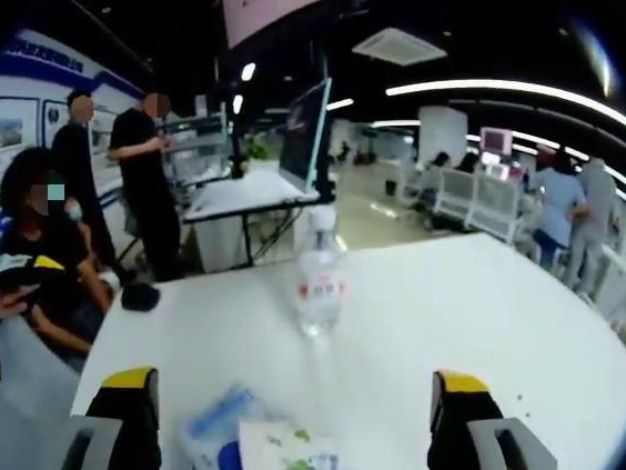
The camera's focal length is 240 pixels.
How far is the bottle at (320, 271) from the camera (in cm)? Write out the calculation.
Physical size: about 4.8 cm
Opposite edges: (299, 271), (339, 271)
Apparent size = 339 - 299 = 40 px
Depth = focal length * physical size / apparent size = 240 * 4.8 / 40 = 28.8 cm
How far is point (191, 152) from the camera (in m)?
3.583
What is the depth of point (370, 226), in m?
2.884
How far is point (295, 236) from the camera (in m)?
2.022
